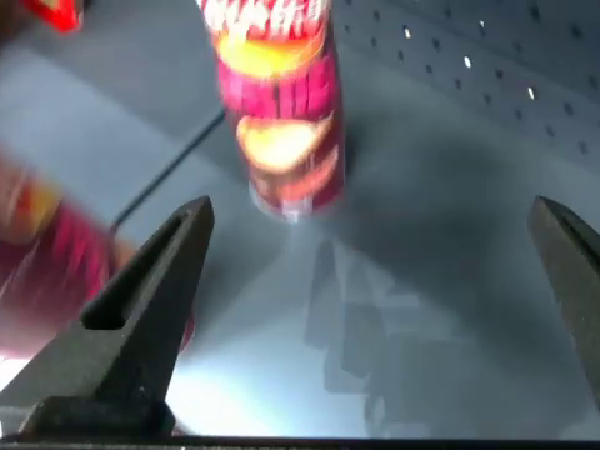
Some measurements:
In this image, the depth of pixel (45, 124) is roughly 32 centimetres.
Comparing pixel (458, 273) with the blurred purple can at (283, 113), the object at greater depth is pixel (458, 273).
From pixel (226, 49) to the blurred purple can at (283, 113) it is 3 centimetres.
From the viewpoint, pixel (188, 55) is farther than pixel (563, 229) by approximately 25 centimetres.
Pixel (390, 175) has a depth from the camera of 28 centimetres.
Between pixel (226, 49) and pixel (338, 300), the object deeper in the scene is pixel (338, 300).
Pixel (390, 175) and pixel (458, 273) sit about 8 centimetres from each other.
